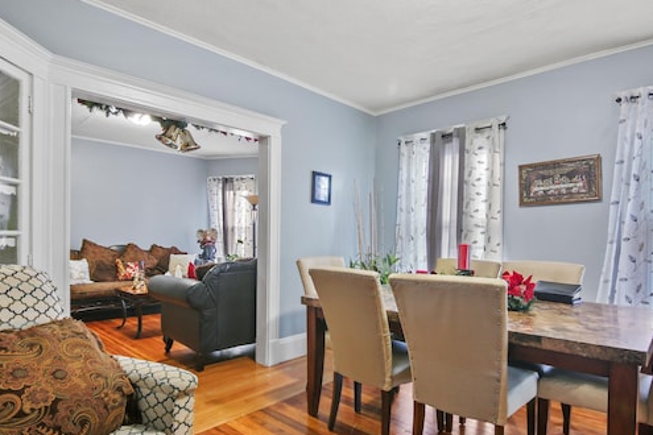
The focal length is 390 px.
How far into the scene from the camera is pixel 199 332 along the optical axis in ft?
10.7

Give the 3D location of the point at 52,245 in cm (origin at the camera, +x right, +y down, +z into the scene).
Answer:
(-152, 17, 221)

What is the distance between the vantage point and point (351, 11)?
98.4 inches

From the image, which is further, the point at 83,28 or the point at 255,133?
the point at 255,133

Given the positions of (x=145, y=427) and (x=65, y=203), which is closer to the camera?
(x=145, y=427)

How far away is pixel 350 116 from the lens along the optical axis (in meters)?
4.22

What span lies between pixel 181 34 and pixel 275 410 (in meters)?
2.67

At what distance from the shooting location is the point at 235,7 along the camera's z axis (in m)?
2.52

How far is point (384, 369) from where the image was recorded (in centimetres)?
189

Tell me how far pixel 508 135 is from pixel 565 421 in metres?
2.34

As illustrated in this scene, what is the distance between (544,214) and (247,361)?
2.88m

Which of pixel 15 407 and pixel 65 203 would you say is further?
pixel 65 203

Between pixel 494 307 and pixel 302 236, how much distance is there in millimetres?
2417

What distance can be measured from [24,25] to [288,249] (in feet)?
7.45

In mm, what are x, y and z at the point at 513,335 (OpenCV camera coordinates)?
(757, 479, 1501)

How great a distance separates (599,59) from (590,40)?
0.29m

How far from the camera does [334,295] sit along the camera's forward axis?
2013 millimetres

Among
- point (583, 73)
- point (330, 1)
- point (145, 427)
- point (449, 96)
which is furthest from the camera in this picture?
point (449, 96)

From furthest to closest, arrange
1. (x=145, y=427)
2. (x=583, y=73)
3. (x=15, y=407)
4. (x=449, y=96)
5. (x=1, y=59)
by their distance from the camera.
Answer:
(x=449, y=96), (x=583, y=73), (x=1, y=59), (x=145, y=427), (x=15, y=407)

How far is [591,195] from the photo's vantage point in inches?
116

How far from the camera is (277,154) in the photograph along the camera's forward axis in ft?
11.3

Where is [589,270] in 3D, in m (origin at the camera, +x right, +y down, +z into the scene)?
(2.06, 0.42, 2.92)

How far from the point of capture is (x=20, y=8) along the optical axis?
7.29 feet
